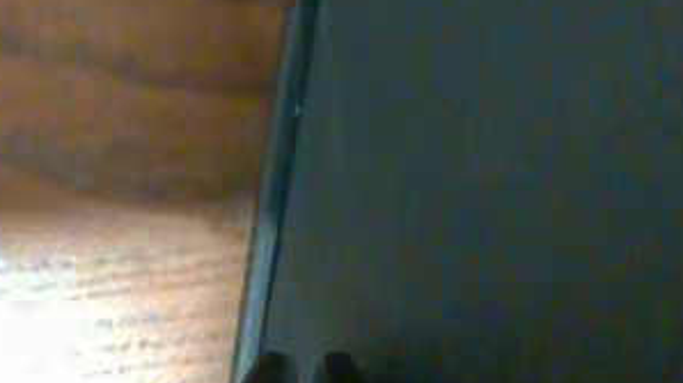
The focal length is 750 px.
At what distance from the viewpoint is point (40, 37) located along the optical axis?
3.75 inches

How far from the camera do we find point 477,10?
0.293 feet

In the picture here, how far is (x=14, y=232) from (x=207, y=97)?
33mm

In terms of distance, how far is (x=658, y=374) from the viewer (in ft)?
0.237

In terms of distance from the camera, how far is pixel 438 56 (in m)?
0.094

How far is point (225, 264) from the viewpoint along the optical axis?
0.395 feet

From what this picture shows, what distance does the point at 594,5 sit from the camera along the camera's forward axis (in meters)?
0.078

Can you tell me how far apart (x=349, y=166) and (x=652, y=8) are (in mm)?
47

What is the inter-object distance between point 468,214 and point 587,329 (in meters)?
0.019

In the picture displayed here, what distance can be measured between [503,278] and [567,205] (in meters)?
0.012

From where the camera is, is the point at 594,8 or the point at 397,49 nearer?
the point at 594,8

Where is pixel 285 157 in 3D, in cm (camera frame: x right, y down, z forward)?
(-0.9, -0.6, 11.6)

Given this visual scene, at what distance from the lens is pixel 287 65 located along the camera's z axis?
0.372ft

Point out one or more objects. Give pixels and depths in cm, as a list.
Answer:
- container (594,173): 7.8 cm

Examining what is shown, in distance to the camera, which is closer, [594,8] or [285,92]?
[594,8]

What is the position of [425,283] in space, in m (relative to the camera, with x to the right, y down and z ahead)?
(0.010, 0.011, 0.095)

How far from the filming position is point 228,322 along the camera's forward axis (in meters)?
0.124
